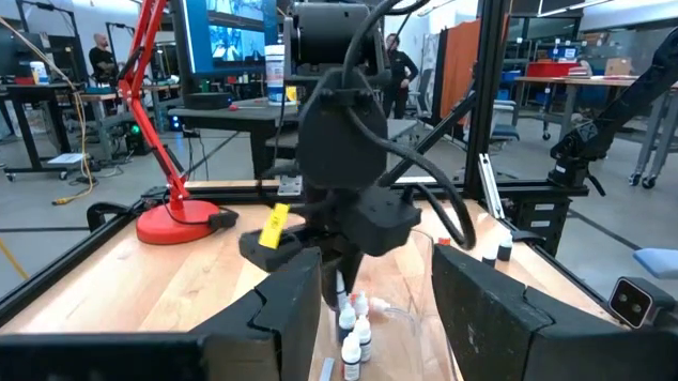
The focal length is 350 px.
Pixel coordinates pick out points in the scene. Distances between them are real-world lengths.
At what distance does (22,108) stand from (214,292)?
4.080 m

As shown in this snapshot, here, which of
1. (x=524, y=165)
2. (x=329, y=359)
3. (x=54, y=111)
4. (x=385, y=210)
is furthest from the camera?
(x=54, y=111)

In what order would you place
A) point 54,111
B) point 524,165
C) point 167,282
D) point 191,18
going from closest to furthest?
point 167,282, point 191,18, point 524,165, point 54,111

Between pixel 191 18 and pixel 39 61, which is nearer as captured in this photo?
pixel 191 18

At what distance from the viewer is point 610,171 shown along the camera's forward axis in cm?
362.0

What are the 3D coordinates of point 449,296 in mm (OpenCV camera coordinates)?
(29, 28, 90)

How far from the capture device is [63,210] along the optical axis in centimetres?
274.1

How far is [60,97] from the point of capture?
353.2 cm

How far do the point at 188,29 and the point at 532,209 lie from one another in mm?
1092

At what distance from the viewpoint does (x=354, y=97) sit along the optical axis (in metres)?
0.214

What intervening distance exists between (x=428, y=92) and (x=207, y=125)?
409.5cm

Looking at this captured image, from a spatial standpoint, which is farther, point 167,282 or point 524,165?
point 524,165

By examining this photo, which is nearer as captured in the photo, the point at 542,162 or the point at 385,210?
the point at 385,210

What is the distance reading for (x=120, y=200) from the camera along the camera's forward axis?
292.5cm

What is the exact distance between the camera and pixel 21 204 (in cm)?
286.0

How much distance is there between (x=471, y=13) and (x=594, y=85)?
1.788 m

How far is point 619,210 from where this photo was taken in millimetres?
2673

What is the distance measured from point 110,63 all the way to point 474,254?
15.215 ft

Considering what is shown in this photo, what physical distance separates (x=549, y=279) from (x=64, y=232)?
2.911 meters

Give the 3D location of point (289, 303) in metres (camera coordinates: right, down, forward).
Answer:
(-0.010, 0.022, 0.068)

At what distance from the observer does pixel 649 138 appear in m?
3.065

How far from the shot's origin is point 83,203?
288.2 cm

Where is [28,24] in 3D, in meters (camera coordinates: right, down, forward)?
(-3.214, -1.721, 3.605)
